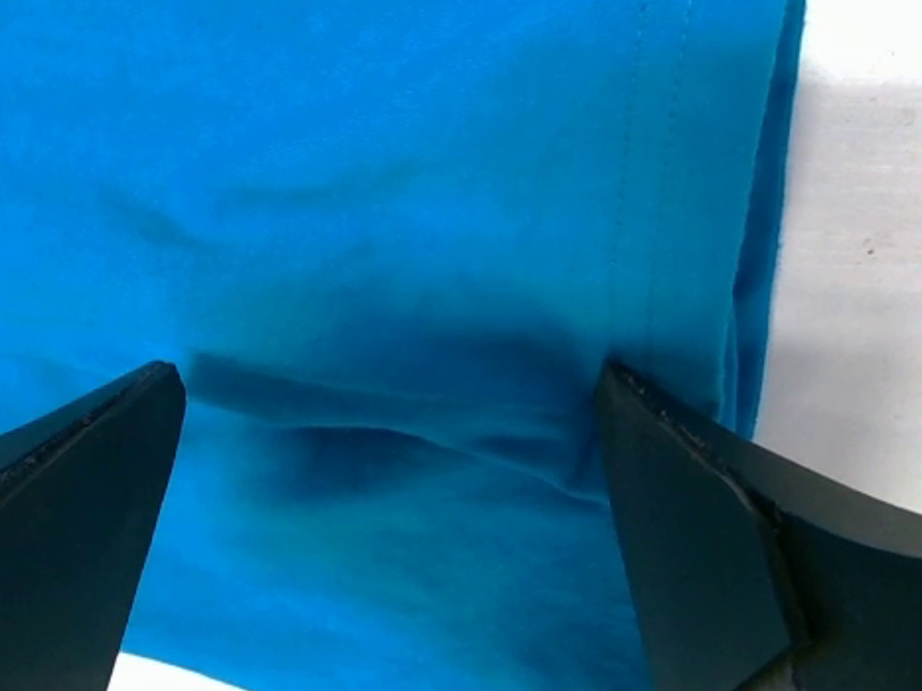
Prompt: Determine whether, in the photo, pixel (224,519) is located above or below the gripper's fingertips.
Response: Below

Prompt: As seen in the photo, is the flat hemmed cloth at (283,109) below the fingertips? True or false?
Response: False

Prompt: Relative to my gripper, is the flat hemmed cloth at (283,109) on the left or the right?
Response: Left

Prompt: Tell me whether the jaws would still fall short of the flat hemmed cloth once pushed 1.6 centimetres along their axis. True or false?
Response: True

